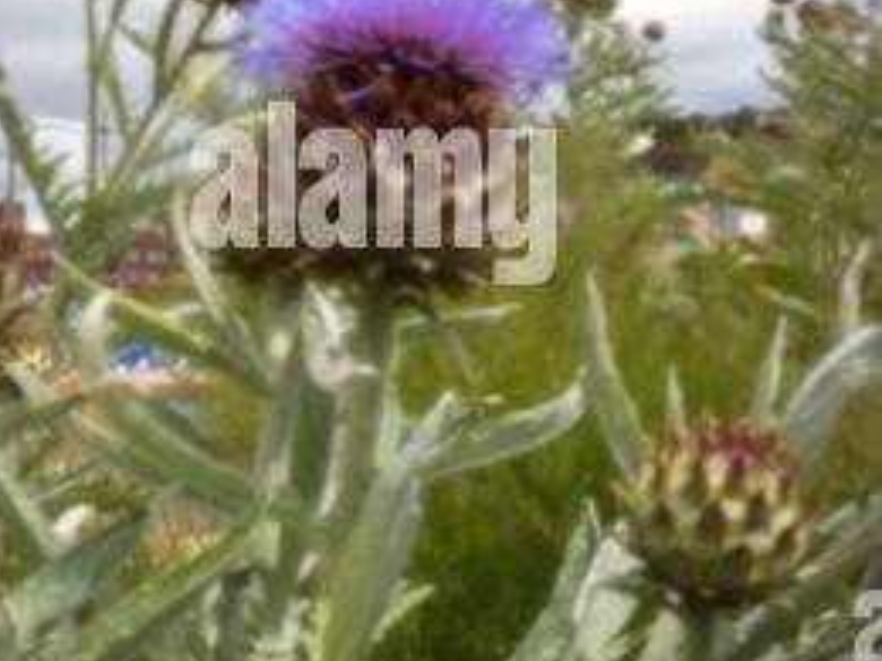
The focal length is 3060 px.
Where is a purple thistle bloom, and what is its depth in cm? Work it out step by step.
Pixel: (401, 22)
Endpoints: (249, 15), (564, 32)
Size in pixels = sqrt((564 - 249)^2 + (32 - 15)^2) = 315 px
Real size ≈ 12.1 cm
Depth = focal length * real size / size in pixels = 3060 * 12.1 / 315 = 117.5 cm
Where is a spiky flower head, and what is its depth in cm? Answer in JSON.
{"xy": [401, 83], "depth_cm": 116.9}
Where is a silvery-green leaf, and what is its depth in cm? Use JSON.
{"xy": [113, 635], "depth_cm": 108.1}
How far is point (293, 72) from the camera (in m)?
1.181
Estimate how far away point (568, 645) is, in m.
1.250
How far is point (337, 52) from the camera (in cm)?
117.3
